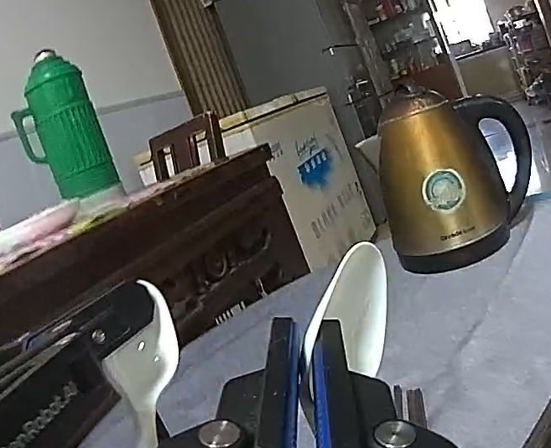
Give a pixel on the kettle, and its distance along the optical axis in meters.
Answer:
(446,185), 0.585 meters

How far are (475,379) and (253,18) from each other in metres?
2.969

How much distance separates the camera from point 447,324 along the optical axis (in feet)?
1.587

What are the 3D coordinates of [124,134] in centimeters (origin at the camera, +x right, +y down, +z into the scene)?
(-66.9, -38.8, 218.9)

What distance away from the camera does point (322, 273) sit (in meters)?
0.788

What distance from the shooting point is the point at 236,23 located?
119.72 inches

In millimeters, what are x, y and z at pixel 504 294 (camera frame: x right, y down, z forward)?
(234, 75, 491)

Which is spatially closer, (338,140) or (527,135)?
(527,135)

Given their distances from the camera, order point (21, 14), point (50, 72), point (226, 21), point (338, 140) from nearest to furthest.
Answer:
1. point (50, 72)
2. point (21, 14)
3. point (338, 140)
4. point (226, 21)

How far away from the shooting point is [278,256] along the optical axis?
3.369 ft

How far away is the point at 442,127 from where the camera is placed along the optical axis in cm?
59.4

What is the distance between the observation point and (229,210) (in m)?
0.906

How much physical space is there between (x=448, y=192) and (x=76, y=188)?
68.3 cm

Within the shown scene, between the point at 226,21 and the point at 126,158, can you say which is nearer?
the point at 126,158

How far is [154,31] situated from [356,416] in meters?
2.746

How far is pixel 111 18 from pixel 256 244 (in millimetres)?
1806

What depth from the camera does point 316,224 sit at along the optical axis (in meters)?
2.151

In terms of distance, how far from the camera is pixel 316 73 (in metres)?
2.964
